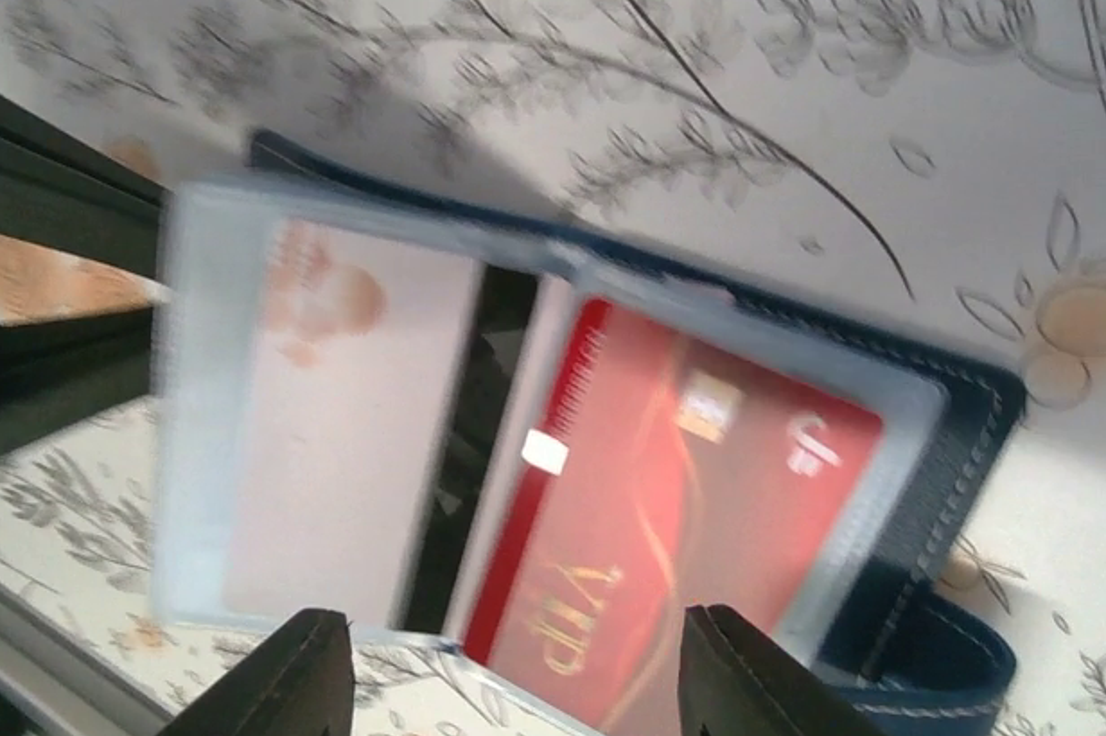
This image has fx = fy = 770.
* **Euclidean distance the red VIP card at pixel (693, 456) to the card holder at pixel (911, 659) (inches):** 2.1
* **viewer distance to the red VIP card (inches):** 5.3
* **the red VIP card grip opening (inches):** 2.1
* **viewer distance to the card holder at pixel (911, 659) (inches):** 5.3
